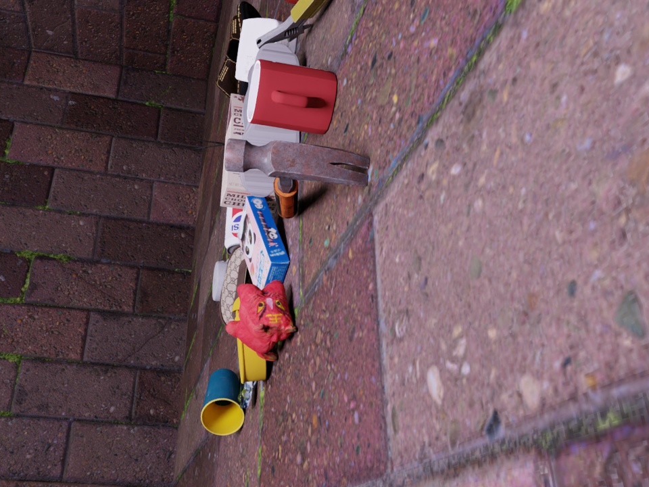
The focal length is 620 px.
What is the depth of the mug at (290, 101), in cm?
77.5
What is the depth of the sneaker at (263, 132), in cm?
96.8
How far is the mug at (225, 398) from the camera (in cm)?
116.5
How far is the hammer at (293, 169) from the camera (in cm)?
73.4
